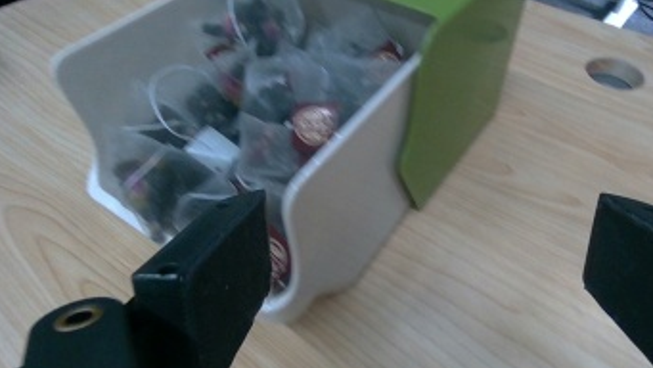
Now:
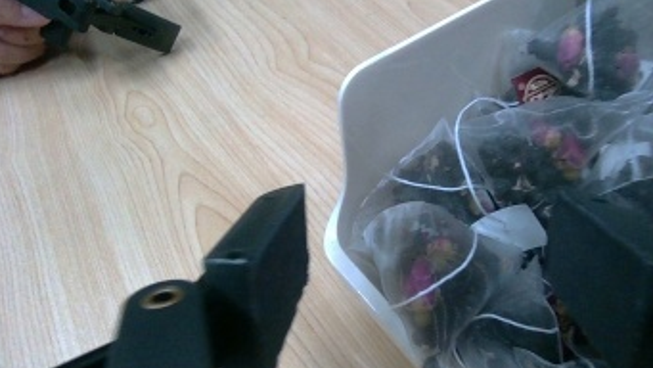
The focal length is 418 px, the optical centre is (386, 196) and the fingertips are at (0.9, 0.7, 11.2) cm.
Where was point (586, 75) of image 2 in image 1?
[240, 41]
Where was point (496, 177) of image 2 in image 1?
[197, 115]
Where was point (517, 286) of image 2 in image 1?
[212, 176]
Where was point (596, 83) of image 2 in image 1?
[249, 45]
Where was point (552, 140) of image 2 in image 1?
[220, 85]
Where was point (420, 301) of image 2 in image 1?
[134, 193]
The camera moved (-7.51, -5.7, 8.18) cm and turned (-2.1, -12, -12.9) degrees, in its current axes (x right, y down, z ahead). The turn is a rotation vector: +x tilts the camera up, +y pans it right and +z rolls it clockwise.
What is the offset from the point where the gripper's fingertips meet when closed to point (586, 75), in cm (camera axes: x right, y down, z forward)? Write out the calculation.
In image 1: (240, 41)
Lens distortion: small
With the camera's turn undone = (240, 41) rotated by (2.1, 12, 12.9) degrees = (369, 12)
Parallax in x = 369 − 586 = -217 px
Pixels from centre = 369 − 386 = -17 px
Depth = (focal length × move right − pixels from centre × move ahead) / parallax = (418 × (-7.51) − (-17) × 8.18) / (-217) = (-3139.18 − (-139.06)) / (-217) = -3000.12 / (-217) = 13.8 cm
Right of the camera = (x − centre x) × depth / focal length = (586 − 386) × 13.8 / 418 = 6.6 cm
Down from the camera = (y − centre y) × depth / focal length = (75 − 196) × 13.8 / 418 = -4.0 cm
Offset = (right, down, depth) − fingertips = (6.6, -4.0, 13.8) − (0.9, 0.7, 11.2) = (5.7, -4.7, 2.6) cm
Between the fingers? no
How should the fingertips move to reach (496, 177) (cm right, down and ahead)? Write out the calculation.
In image 1: (197, 115)
Lens distortion: small
With the camera's turn undone = (197, 115) rotated by (2.1, 12, 12.9) degrees = (315, 76)
Parallax in x = 315 − 496 = -181 px
Pixels from centre = 315 − 386 = -71 px
Depth = (focal length × move right − pixels from centre × move ahead) / parallax = (418 × (-7.51) − (-71) × 8.18) / (-181) = (-3139.18 − (-580.78)) / (-181) = -2558.4 / (-181) = 14.1 cm
Right of the camera = (x − centre x) × depth / focal length = (496 − 386) × 14.1 / 418 = 3.7 cm
Down from the camera = (y − centre y) × depth / focal length = (177 − 196) × 14.1 / 418 = -0.6 cm
Offset = (right, down, depth) − fingertips = (3.7, -0.6, 14.1) − (0.9, 0.7, 11.2) = (2.8, -1.3, 2.9) cm
Between the fingers? no
